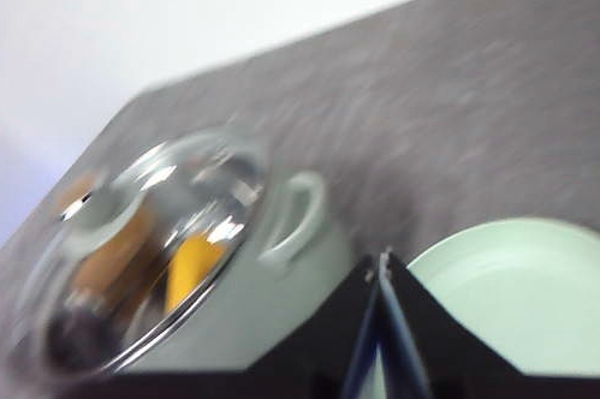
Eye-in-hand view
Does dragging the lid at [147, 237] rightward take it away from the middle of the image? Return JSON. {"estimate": "no"}
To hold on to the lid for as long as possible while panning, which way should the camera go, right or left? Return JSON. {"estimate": "left"}
